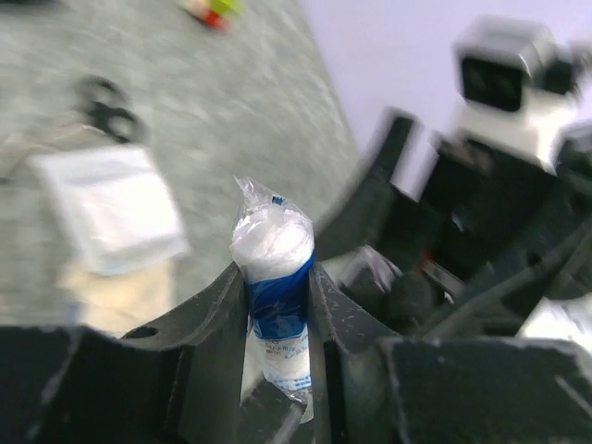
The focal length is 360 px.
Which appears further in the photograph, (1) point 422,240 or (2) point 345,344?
(1) point 422,240

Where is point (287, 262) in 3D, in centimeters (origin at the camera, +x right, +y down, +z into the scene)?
(-0.3, 1.3, 12.8)

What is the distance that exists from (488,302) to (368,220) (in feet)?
0.31

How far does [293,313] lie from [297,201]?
1.267 ft

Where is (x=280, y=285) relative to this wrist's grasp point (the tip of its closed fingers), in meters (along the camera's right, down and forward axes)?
(0.001, 0.004, -0.019)

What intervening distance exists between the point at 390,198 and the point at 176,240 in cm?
20.8

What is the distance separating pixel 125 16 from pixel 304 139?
0.29m

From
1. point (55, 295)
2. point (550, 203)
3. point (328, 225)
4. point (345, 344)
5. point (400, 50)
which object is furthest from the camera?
point (400, 50)

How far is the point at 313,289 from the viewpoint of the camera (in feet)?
0.37

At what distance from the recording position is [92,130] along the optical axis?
0.31 metres

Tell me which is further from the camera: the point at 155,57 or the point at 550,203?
the point at 155,57

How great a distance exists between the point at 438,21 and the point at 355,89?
6.91 inches

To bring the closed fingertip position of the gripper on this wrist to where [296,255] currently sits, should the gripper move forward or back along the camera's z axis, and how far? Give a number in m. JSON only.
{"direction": "back", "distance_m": 0.020}

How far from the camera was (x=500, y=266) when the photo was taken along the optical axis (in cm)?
17.3

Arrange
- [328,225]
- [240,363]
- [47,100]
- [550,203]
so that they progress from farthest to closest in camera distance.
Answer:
1. [47,100]
2. [328,225]
3. [550,203]
4. [240,363]

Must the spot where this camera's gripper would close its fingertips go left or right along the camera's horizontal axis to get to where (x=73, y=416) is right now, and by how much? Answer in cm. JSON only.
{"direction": "left", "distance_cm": 1.7}

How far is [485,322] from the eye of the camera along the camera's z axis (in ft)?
0.59

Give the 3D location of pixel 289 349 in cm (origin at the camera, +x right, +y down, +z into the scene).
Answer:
(-0.2, 5.2, 15.0)

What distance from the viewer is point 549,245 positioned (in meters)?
0.17

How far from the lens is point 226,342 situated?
0.10 meters

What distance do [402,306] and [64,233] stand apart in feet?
0.85

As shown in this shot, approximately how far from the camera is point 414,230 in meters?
0.24

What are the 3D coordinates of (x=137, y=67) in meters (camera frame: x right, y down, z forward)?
(-0.159, -0.158, 0.362)

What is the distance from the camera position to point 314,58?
2.121ft

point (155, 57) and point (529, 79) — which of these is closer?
point (529, 79)

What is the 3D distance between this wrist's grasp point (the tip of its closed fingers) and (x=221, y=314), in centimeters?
5.9

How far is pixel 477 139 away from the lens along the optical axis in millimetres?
213
